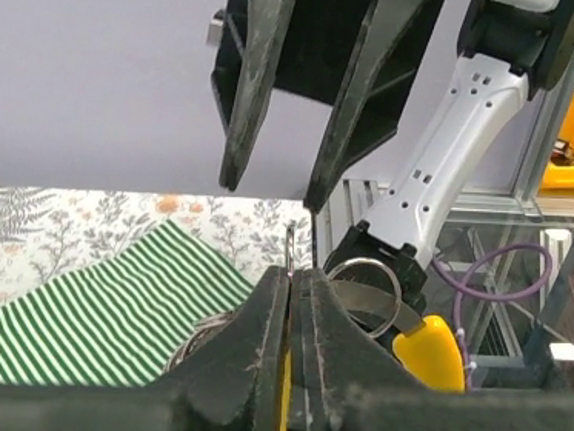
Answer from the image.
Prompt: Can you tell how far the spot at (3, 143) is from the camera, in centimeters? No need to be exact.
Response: 83cm.

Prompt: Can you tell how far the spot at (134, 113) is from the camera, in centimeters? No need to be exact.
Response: 80cm.

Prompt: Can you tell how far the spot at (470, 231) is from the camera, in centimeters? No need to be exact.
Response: 79cm.

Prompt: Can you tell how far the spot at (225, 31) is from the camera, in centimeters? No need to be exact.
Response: 22cm.

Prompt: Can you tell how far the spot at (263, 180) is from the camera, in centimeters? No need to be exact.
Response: 86cm.

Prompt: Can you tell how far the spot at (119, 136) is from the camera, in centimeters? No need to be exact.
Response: 82cm.

